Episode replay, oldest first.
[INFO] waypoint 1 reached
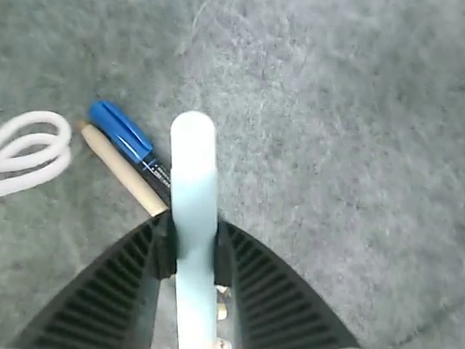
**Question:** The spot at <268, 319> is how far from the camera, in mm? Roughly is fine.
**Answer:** In this image, the depth of the spot at <268, 319> is roughly 93 mm.

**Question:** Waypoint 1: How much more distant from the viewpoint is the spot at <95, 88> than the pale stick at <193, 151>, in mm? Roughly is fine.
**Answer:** Relative to the camera, the spot at <95, 88> is deeper than the pale stick at <193, 151> by 127 mm.

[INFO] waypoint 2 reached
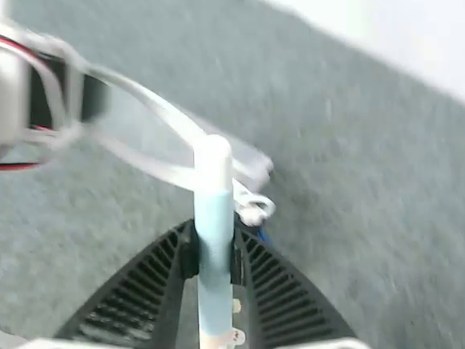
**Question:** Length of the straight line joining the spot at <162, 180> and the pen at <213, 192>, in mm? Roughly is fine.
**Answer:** As the crow flies, the spot at <162, 180> to the pen at <213, 192> is 280 mm.

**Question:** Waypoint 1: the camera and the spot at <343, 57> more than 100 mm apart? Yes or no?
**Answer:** Yes.

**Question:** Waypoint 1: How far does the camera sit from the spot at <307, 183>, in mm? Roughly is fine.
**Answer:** From the lens, the spot at <307, 183> is about 251 mm away.

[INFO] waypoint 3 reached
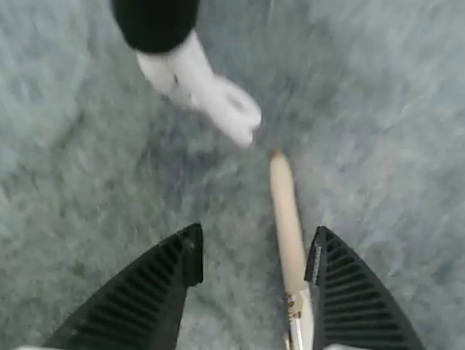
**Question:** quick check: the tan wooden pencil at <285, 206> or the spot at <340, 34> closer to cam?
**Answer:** Measured from the camera, the closer of the tan wooden pencil at <285, 206> and the spot at <340, 34> is the tan wooden pencil at <285, 206>.

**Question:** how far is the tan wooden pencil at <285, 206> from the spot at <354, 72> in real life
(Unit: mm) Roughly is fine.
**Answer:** The direct distance between the spot at <354, 72> and the tan wooden pencil at <285, 206> works out to 84 mm.

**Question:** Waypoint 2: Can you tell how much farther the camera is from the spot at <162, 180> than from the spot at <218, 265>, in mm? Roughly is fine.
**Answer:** Seen from the camera, the spot at <162, 180> lies further off than the spot at <218, 265> by about 259 mm.

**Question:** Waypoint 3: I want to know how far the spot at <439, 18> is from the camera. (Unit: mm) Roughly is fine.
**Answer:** The spot at <439, 18> appears at a camera distance of 215 mm.

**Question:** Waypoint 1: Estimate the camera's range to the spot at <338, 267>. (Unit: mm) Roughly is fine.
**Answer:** The camera sees the spot at <338, 267> at a depth of 260 mm.

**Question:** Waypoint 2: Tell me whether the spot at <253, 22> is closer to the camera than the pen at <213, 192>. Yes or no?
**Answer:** No.

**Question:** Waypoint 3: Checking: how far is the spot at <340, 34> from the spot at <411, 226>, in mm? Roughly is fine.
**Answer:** The real-world distance between the spot at <340, 34> and the spot at <411, 226> is approximately 107 mm.

